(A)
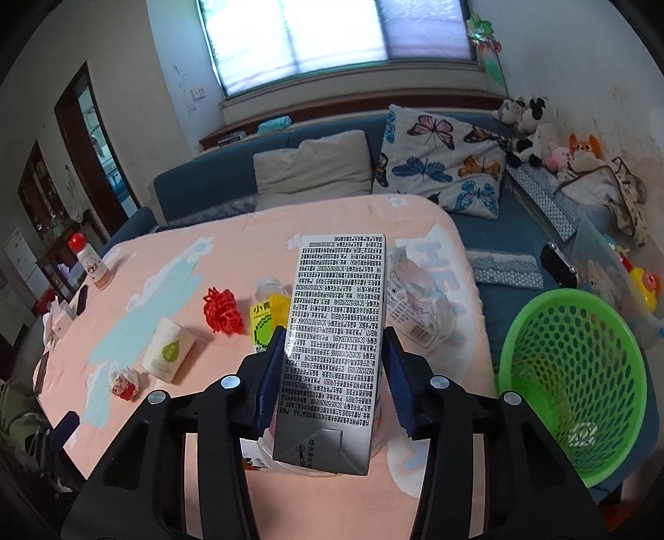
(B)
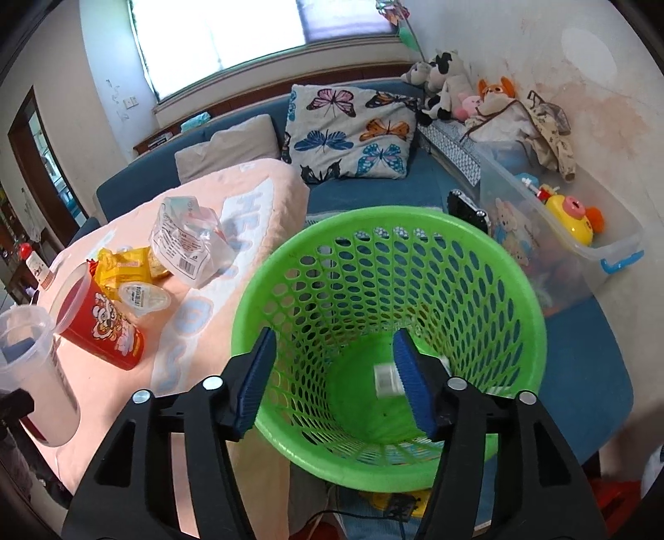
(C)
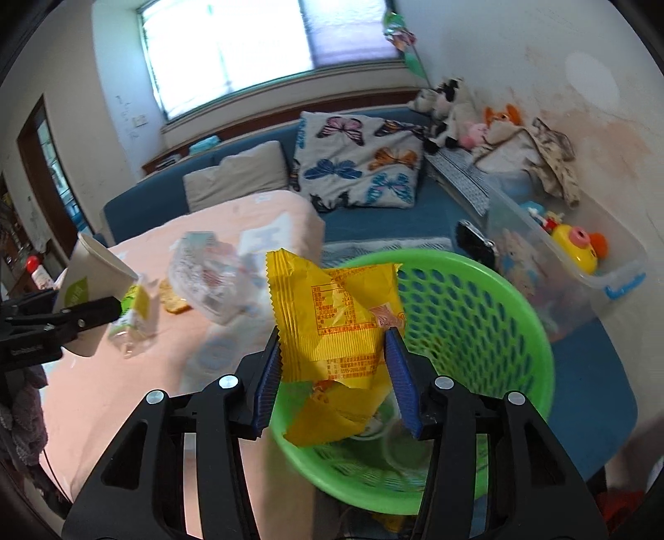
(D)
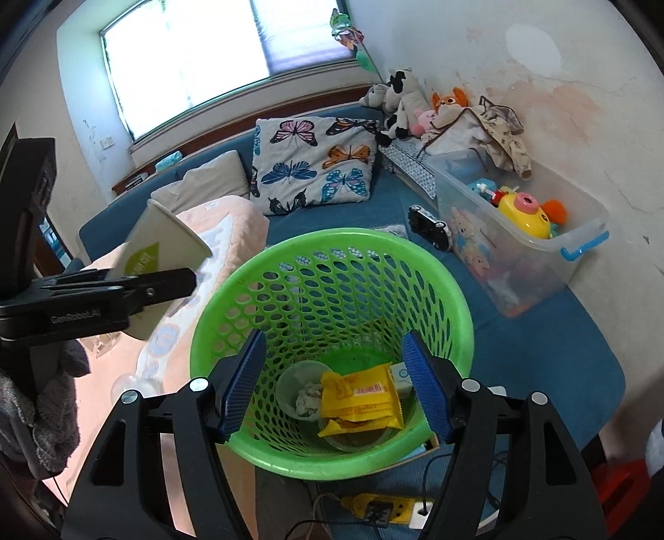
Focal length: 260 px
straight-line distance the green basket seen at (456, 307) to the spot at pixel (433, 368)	132 millimeters
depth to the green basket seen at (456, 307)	200 millimeters
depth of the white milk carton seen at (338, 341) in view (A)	95 millimeters
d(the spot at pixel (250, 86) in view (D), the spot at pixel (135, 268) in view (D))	1976 millimeters
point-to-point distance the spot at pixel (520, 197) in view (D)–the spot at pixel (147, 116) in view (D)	2495 millimeters
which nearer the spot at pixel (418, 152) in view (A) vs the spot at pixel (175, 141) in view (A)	the spot at pixel (418, 152) in view (A)
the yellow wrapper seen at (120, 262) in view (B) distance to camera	252 millimeters
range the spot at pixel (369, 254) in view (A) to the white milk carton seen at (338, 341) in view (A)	37 millimeters
